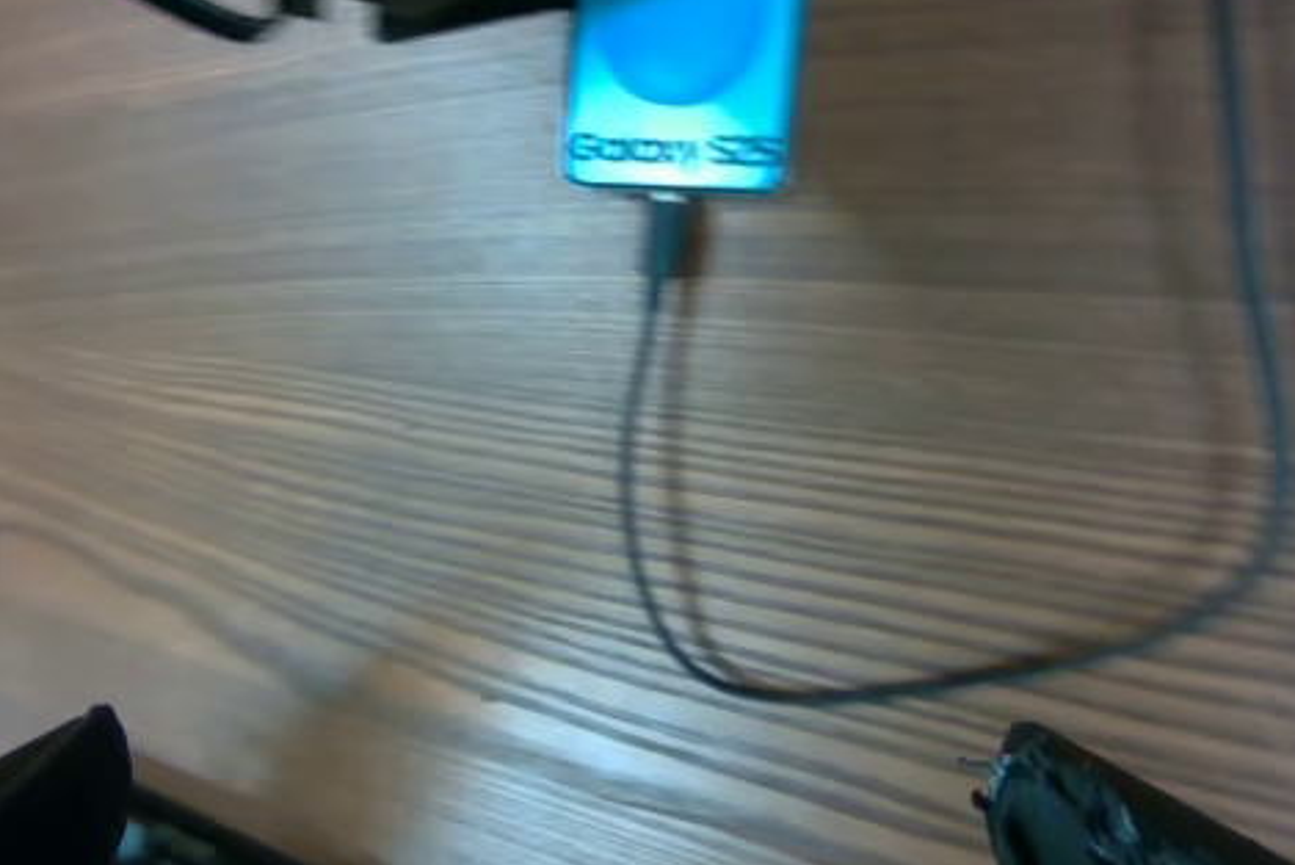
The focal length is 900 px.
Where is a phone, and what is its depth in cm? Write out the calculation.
Pixel: (688, 26)
Endpoints: (573, 52), (799, 72)
Span in the image = √((799 - 573)² + (72 - 52)²) = 227 px
Actual span ≈ 7.3 cm
Distance from the camera = focal length · actual span / span in the image = 900 · 7.3 / 227 = 28.9 cm
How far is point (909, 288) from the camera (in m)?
0.257
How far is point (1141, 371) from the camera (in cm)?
23.0
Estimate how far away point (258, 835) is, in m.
0.435
